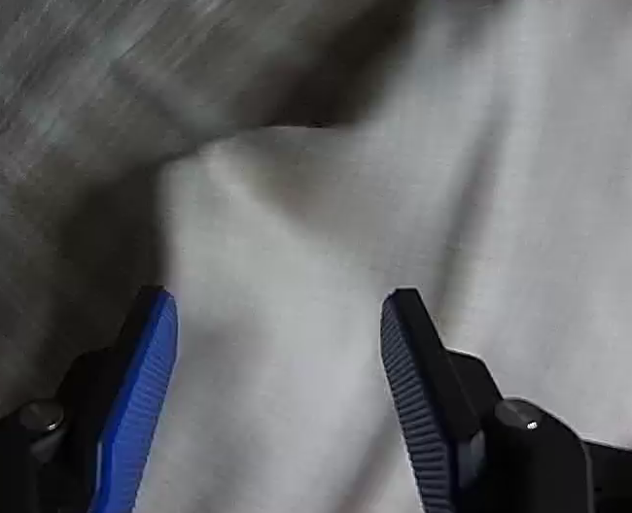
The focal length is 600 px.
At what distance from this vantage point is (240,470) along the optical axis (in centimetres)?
18.4

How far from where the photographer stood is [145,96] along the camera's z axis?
0.661 ft

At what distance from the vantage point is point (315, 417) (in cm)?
18.6

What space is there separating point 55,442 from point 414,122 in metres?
0.16

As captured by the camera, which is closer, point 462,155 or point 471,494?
point 471,494

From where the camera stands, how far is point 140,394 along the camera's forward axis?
0.307 ft

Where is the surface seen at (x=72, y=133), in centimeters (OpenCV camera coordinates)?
(-8.8, -4.3, 20.1)

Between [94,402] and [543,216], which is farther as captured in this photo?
[543,216]

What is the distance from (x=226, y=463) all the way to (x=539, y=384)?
0.338ft

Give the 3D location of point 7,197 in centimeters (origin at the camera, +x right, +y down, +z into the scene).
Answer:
(-11.3, -1.8, 19.9)

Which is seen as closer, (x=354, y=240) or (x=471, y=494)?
(x=471, y=494)

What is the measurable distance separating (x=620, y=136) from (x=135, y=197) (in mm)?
173

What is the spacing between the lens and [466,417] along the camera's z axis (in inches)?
3.19

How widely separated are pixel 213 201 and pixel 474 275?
89mm

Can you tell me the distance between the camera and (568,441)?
7.2 centimetres

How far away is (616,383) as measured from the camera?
18.2cm

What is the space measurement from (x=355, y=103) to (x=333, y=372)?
9.0cm

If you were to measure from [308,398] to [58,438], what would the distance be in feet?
0.39

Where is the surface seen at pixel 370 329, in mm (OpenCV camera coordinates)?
(17, 24, 189)

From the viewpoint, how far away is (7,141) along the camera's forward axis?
7.93 inches

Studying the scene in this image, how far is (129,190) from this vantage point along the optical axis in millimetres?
198
